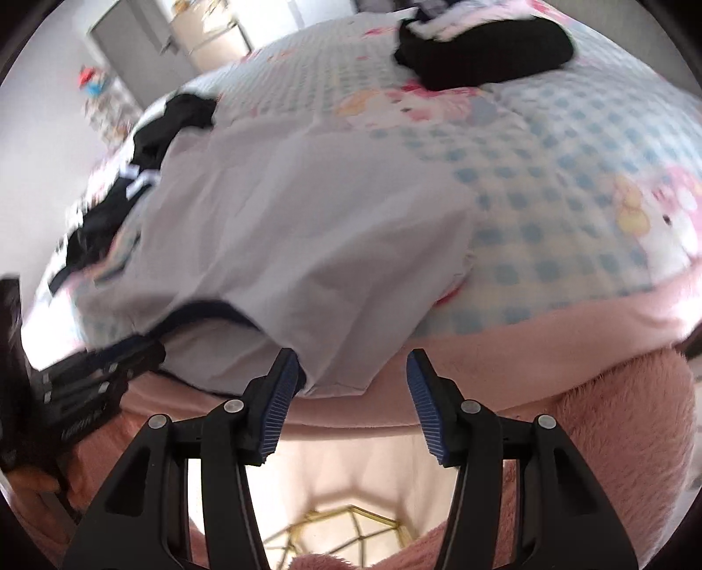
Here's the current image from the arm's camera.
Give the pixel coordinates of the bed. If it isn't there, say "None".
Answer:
x=571, y=184
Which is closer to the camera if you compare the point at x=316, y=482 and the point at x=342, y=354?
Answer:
The point at x=342, y=354 is closer to the camera.
